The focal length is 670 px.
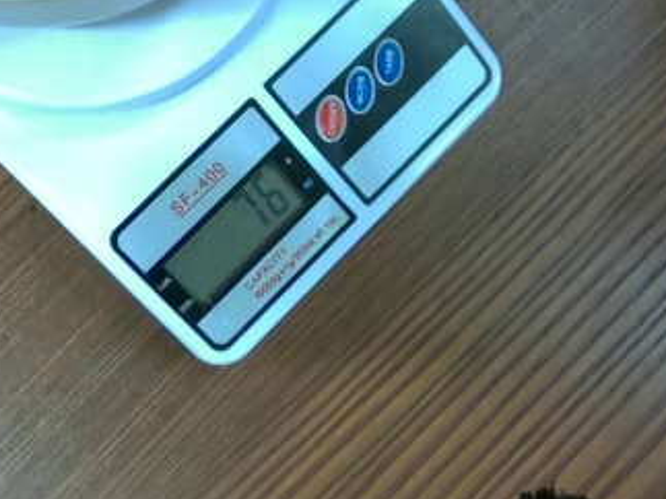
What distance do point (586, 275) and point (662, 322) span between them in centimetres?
4.0

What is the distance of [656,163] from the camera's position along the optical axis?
294 millimetres

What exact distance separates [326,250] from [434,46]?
81mm

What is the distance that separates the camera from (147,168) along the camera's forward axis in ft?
0.698

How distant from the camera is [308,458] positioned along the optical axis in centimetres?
25.1

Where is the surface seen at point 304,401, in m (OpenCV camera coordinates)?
(-0.011, 0.057, 0.251)

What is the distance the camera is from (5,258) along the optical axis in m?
0.221

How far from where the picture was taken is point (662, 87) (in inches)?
11.63

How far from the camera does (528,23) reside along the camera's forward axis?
0.916 ft

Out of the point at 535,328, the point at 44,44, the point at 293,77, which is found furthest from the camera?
the point at 535,328

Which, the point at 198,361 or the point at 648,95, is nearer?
the point at 198,361

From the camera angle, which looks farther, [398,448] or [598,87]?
[598,87]

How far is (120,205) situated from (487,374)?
15.6 centimetres

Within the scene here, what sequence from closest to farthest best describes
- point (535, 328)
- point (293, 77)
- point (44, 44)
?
point (44, 44), point (293, 77), point (535, 328)

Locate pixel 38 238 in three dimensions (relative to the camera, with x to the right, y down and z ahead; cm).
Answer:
(-10.4, -0.4, 22.4)

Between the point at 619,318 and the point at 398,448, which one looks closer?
the point at 398,448

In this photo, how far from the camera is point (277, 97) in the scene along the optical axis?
22.7cm

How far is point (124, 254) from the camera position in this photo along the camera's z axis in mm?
211

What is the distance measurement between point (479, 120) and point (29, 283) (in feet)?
0.590

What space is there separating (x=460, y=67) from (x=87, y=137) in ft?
0.436

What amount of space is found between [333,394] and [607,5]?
189mm

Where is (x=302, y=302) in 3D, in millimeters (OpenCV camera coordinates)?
(-12, 20, 251)

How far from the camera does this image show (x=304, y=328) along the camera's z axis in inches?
9.88
